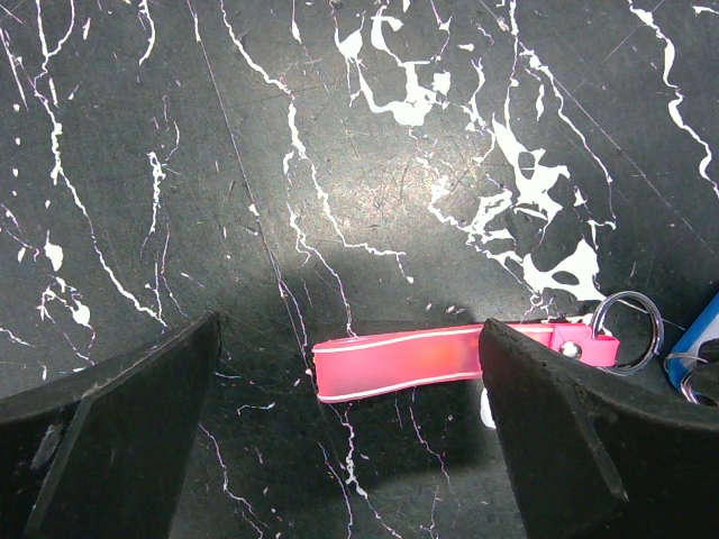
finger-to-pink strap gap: 1.5 centimeters
